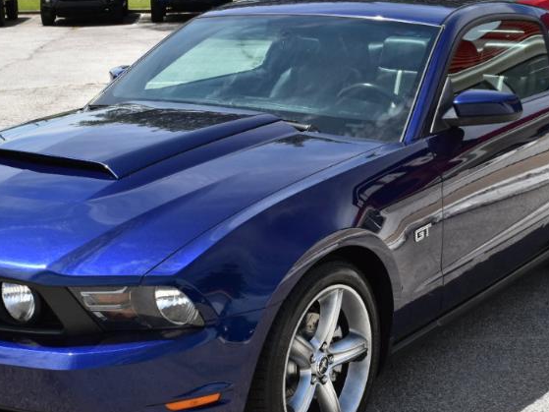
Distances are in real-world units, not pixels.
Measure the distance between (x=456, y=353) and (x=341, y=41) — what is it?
1448 millimetres

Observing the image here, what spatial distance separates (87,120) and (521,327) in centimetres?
225

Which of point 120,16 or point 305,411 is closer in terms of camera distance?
point 305,411

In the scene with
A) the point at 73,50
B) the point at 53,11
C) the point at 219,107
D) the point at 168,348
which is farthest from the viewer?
the point at 53,11

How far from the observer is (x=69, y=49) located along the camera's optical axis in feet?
62.0

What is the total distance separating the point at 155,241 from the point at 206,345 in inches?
13.7

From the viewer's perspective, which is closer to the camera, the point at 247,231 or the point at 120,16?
the point at 247,231

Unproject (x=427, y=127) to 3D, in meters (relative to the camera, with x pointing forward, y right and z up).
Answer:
(4.22, 0.59, 0.30)

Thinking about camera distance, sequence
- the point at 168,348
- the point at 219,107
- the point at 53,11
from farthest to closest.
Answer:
the point at 53,11
the point at 219,107
the point at 168,348

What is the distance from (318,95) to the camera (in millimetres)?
4485

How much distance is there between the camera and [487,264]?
4614mm

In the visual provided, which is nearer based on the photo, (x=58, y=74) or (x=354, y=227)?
(x=354, y=227)

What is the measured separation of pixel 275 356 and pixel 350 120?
4.27 ft

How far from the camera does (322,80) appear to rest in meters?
4.54

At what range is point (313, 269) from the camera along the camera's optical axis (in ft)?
11.4

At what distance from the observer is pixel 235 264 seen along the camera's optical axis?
10.5 ft

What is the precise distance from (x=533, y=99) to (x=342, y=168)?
1664 millimetres

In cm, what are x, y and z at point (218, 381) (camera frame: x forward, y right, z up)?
(316, -16, -52)

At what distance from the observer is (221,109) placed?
4.50 metres

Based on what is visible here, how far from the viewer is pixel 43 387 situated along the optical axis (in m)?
3.05

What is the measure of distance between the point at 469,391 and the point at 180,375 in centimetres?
166

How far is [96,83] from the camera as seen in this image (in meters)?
14.0

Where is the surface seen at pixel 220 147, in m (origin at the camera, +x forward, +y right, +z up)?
(3.91, -0.20, 0.21)
